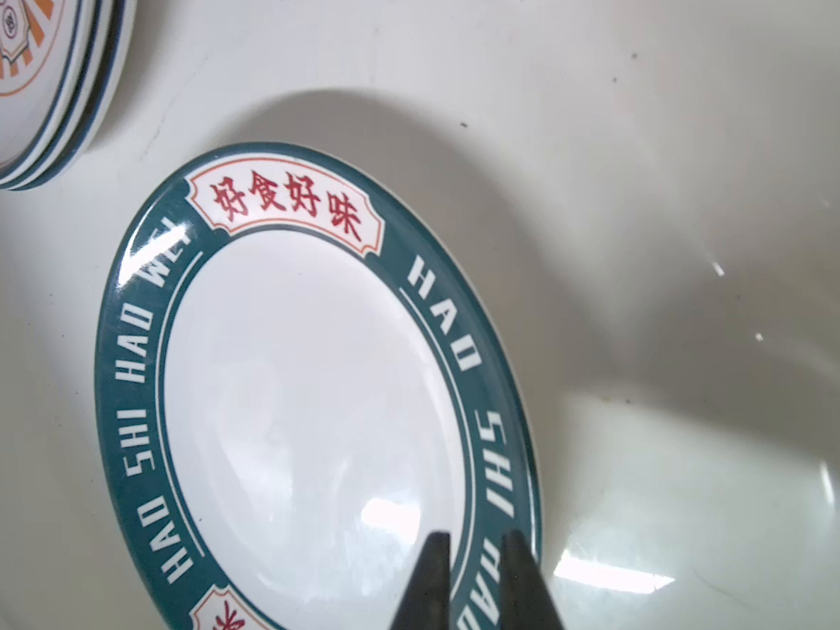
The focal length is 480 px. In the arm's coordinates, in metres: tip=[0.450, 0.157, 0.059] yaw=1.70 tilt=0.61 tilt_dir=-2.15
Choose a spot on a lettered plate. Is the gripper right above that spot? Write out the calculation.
Lettered plate: at (309, 415)
Spot straight below the gripper: (517, 495)
Gap right in the image ≈ -0.078 m
Gap up in the image ≈ 0.004 m
Image right, in the arm's axes = (cos(yaw), sin(yaw)) = (cos(1.70), sin(1.70)) = (-0.129, 0.992)
Image up, in the arm's axes = (-sin(yaw), cos(yaw)) = (-0.992, -0.129)
Move = gap right × image right + gap up × image up = -0.078 × (-0.129, 0.992) + 0.004 × (-0.992, -0.129) = (0.006, -0.078) m
New position = tip + move = (0.450, 0.157) + (0.006, -0.078) = (0.456, 0.079) m
Length of the move = √(0.006² + (-0.078)²) = 0.078 m
Lined up (within 0.02 m)? 0.078 ≥ 0.02, so no
